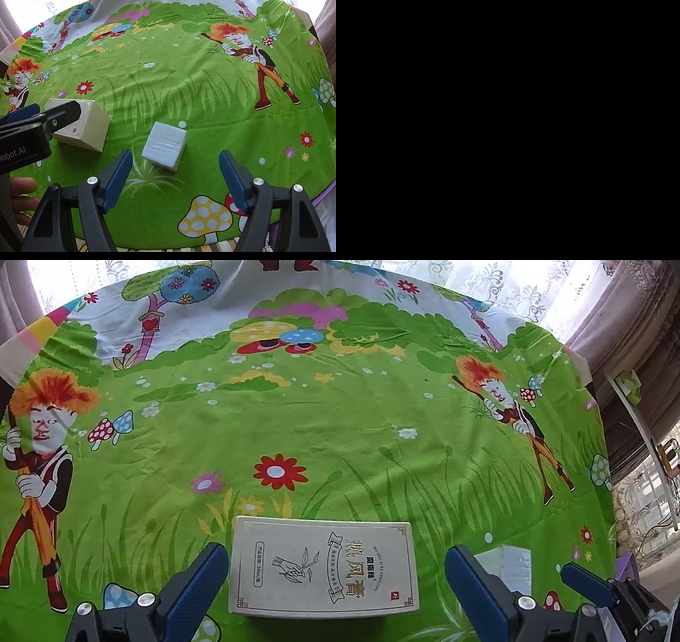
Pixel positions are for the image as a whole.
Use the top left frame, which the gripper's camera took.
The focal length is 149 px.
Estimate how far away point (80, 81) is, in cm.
24.0
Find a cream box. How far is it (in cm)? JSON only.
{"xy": [87, 127], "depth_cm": 14.5}
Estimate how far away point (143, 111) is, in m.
0.20
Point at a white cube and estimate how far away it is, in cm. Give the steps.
Location: (164, 145)
Opposite edges: (157, 165), (172, 125)
Size in the image = √((172 − 157)² + (165 − 125)²) = 43 px
True size ≈ 4.1 cm
Depth = focal length × true size ÷ size in the image = 149 × 4.1 ÷ 43 = 14.2 cm
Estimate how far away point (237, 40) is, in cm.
29.1
